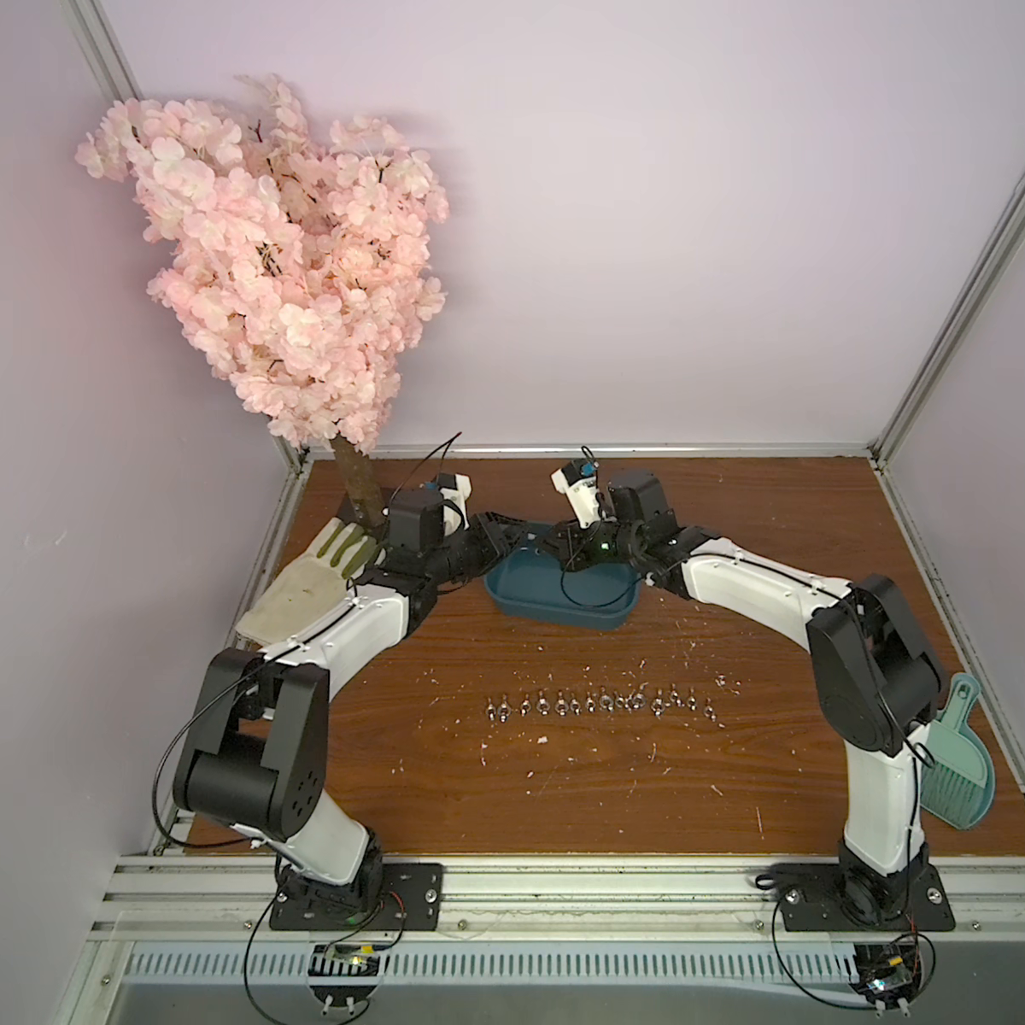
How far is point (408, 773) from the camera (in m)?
0.85
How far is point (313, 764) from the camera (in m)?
0.48
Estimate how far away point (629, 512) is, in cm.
74.8
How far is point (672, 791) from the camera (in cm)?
82.7
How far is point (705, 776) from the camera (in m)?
0.85
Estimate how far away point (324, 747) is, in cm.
49.7
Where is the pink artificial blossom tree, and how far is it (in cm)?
(305, 273), 73.0 cm
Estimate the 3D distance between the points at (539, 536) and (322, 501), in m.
0.49
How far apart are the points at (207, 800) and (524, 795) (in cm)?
45.9
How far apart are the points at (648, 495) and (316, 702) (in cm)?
42.4
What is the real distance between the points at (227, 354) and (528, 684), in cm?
59.8
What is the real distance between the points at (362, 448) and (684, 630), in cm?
56.6
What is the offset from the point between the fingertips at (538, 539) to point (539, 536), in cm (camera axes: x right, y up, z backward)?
0.1, 0.4, 1.0
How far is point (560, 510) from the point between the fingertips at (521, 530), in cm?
8.1
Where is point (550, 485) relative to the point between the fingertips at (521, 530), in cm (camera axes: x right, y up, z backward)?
4.2, 6.3, 4.2
